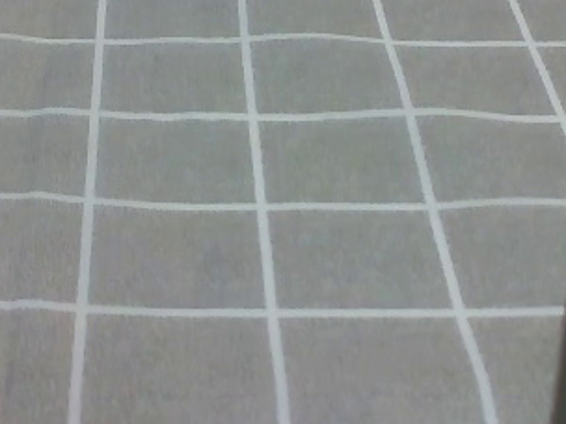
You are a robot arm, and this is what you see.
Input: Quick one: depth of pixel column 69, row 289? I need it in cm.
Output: Around 28.7 cm
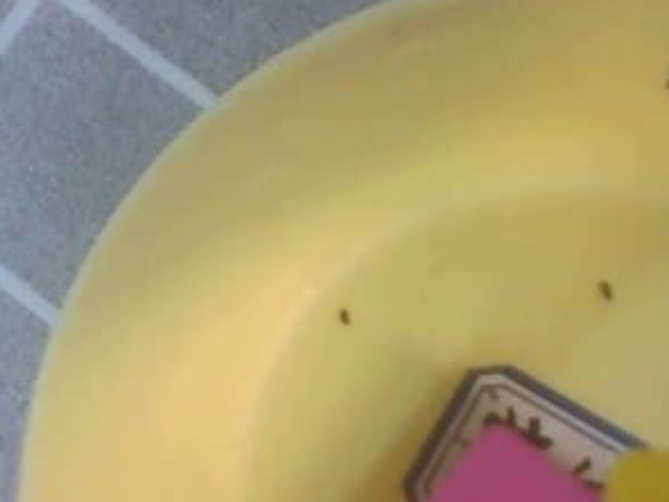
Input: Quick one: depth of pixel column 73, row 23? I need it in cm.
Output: Around 20.3 cm
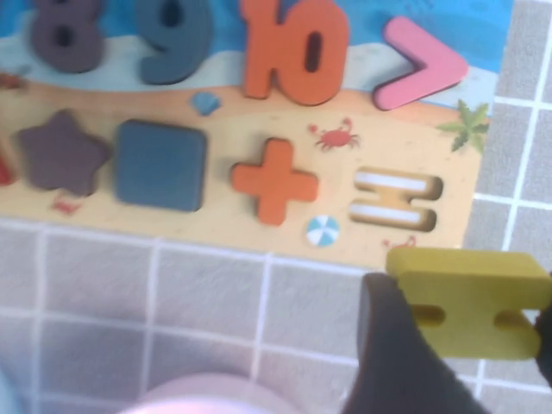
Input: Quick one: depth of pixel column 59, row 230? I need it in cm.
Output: Around 22.3 cm
